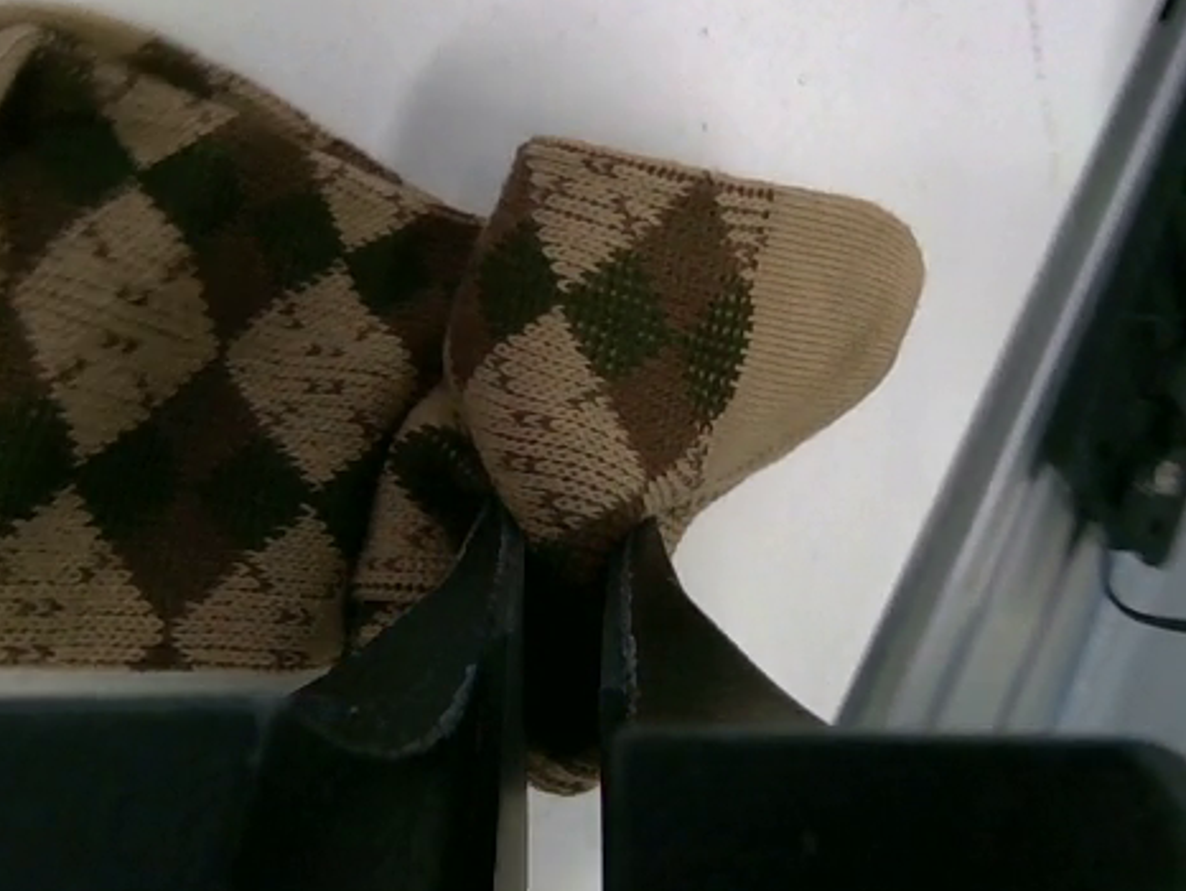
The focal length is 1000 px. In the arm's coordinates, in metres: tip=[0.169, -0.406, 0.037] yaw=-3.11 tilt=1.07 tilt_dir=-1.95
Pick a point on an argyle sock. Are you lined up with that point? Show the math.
Argyle sock: pixel (148, 360)
Where the gripper would land if it went straight down: (582, 524)
Offset right in the picture: about -0.057 m
Offset up in the picture: about 0.022 m
Picture right, in the arm's axes = (cos(yaw), sin(yaw)) = (cos(-3.11), sin(-3.11)) = (-1.000, -0.032)
Picture up, in the arm's axes = (-sin(yaw), cos(yaw)) = (0.032, -1.000)
Move = offset right * picture right + offset up * picture up = -0.057 * (-1.000, -0.032) + 0.022 * (0.032, -1.000) = (0.058, -0.020) m
New position = tip + move = (0.169, -0.406) + (0.058, -0.020) = (0.227, -0.426) m
Length of the move = sqrt(0.058^2 + (-0.020)^2) = 0.061 m
Lined up (within 0.02 m)? 0.061 >= 0.02, so no
